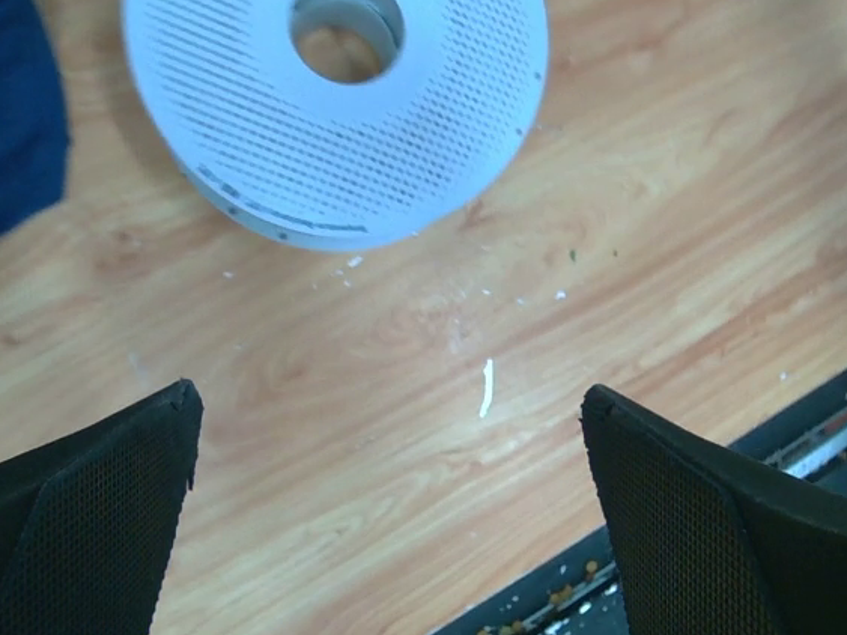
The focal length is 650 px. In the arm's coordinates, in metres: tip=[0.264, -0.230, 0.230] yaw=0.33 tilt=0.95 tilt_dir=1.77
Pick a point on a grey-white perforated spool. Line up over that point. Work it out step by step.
Grey-white perforated spool: pixel (333, 163)
Where the gripper would land: (321, 369)
Offset right in the image ≈ -0.002 m
Offset up in the image ≈ 0.097 m
Image right, in the arm's axes = (cos(yaw), sin(yaw)) = (cos(0.33), sin(0.33)) = (0.946, 0.324)
Image up, in the arm's axes = (-sin(yaw), cos(yaw)) = (-0.324, 0.946)
Move = offset right × image right + offset up × image up = -0.002 × (0.946, 0.324) + 0.097 × (-0.324, 0.946) = (-0.033, 0.091) m
New position = tip + move = (0.264, -0.230) + (-0.033, 0.091) = (0.231, -0.139) m
Distance to move = √((-0.033)² + 0.091²) = 0.097 m
Lined up before moving (within 0.02 m)? 0.097 ≥ 0.02, so no
